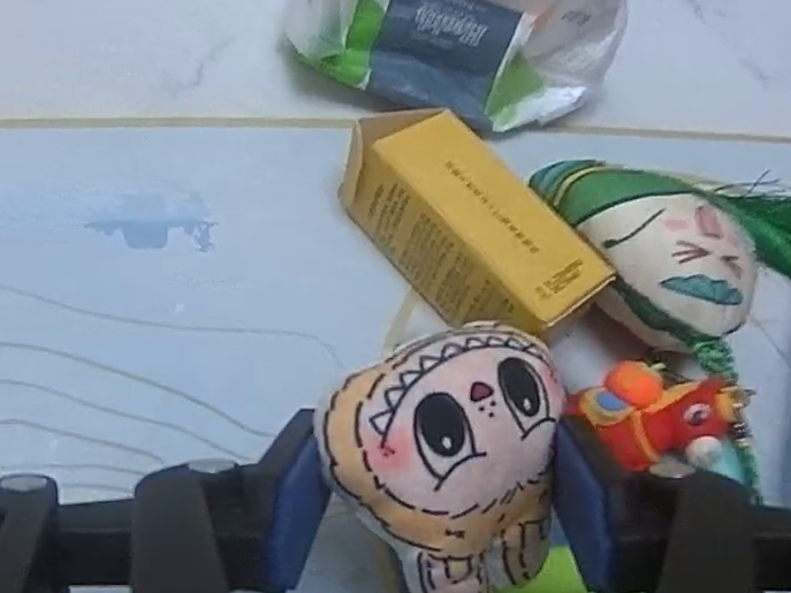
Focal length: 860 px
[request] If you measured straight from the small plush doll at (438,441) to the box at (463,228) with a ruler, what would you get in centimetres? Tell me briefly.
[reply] Estimated: 9.2 centimeters.
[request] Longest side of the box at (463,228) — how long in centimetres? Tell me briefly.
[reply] 7.7 centimeters, roughly.
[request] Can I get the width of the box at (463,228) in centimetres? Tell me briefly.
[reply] 4.1 centimeters
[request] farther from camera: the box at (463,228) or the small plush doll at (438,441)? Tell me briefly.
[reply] The more distant is the box.
